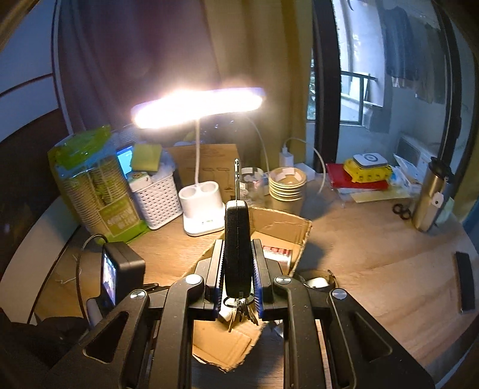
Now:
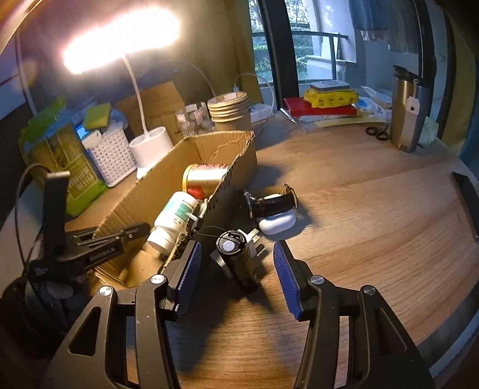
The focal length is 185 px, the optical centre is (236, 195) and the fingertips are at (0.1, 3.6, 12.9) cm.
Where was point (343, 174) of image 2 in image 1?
[371, 257]
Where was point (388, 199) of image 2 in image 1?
[401, 280]
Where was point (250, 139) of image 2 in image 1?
[309, 230]
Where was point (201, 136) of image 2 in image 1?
[260, 209]
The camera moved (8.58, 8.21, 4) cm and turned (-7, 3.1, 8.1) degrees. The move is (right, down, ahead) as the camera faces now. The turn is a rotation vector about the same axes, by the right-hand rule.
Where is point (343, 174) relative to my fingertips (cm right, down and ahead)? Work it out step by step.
Same point in image 1: (371, 257)
Lens distortion: too large to triangulate
Estimated depth ≈ 25.8 cm
Right of the camera ≈ 16.9 cm
Down from the camera ≈ -3.4 cm
From the fingertips = (right, down, depth) - fingertips = (16.9, -3.4, 25.8) - (0.1, 3.6, 12.9) = (16.8, -7.0, 12.9) cm
Between the fingers? no
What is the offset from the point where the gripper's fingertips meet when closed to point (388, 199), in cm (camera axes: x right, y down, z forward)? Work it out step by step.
Same point in image 1: (401, 280)
Lens distortion: too large to triangulate
Estimated depth ≈ 20.0 cm
Right of the camera ≈ 21.8 cm
Down from the camera ≈ 0.6 cm
From the fingertips = (right, down, depth) - fingertips = (21.8, 0.6, 20.0) - (0.1, 3.6, 12.9) = (21.7, -3.0, 7.1) cm
Between the fingers? no
